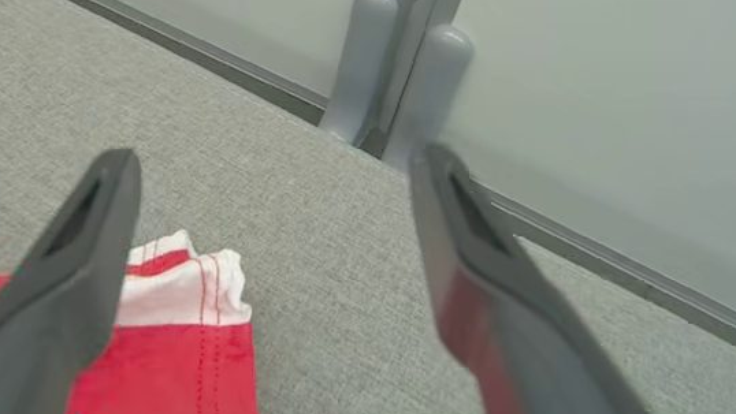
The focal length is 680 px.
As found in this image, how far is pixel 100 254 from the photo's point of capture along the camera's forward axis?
0.09 metres

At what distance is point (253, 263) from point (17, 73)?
0.15 metres

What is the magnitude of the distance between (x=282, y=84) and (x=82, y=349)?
0.58 metres

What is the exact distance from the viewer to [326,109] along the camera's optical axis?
2.074 feet

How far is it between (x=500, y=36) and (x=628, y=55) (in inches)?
3.37

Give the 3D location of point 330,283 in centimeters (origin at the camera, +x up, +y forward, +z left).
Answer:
(-3.0, 27.7, 1.5)

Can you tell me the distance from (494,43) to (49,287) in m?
0.47

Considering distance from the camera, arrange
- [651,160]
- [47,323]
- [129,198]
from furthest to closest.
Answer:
[651,160], [129,198], [47,323]

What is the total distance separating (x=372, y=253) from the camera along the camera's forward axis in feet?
0.96

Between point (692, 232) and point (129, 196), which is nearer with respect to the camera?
point (129, 196)

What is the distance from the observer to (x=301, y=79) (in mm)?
635

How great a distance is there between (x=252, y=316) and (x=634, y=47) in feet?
1.14

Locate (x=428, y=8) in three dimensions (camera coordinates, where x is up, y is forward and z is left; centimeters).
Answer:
(15.2, 51.6, -4.7)

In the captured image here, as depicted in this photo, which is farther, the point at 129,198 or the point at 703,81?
the point at 703,81

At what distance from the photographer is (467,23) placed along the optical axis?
0.51 metres

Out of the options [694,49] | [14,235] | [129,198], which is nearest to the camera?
[129,198]

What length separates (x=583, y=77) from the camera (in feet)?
1.67

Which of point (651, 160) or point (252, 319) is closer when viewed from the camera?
point (252, 319)

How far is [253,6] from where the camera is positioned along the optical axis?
594 millimetres

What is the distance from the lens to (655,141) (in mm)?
526

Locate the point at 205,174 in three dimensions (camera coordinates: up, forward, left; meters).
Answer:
(0.014, 0.288, 0.070)

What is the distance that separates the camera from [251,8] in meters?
0.60

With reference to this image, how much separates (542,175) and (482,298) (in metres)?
0.52
